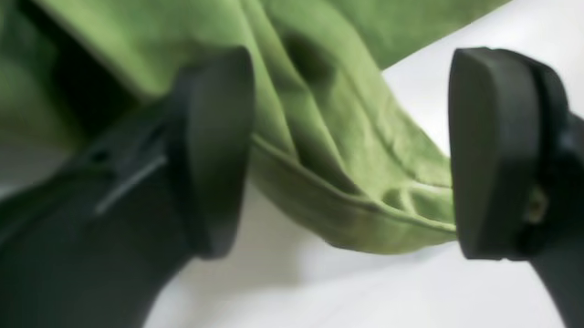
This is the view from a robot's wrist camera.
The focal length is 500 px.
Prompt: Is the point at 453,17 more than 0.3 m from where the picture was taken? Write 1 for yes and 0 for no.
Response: 0

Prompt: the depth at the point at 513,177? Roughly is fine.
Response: around 0.08 m

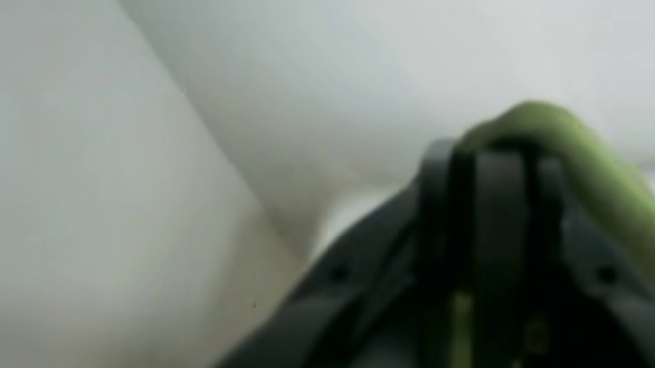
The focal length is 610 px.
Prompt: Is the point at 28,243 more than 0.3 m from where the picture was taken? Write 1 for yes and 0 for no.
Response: 1

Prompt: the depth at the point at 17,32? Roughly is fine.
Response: around 0.60 m

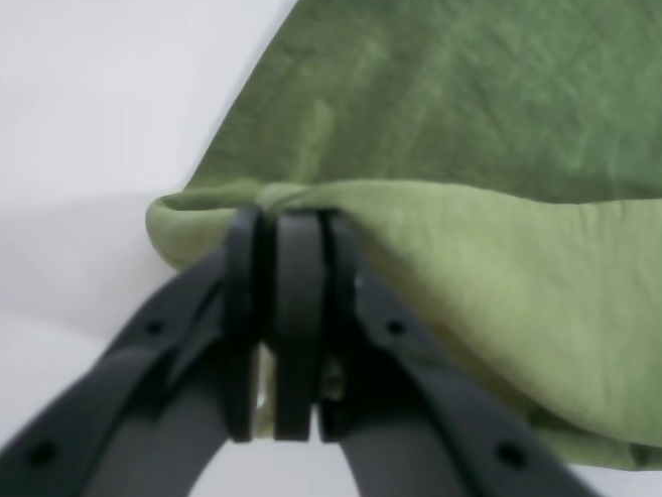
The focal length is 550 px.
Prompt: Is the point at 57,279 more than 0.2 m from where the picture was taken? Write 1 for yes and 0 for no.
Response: 1

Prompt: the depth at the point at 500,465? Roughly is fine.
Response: around 0.06 m

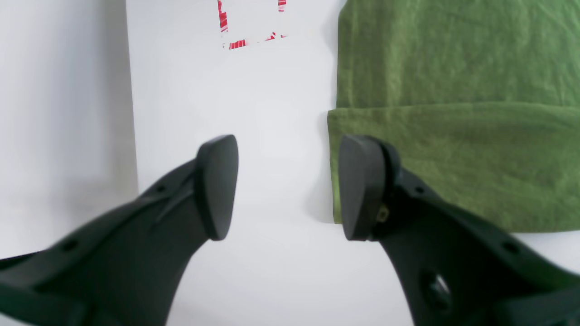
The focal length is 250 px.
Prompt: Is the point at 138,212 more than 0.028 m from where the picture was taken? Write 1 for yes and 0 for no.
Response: 1

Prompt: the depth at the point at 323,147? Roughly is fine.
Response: around 0.26 m

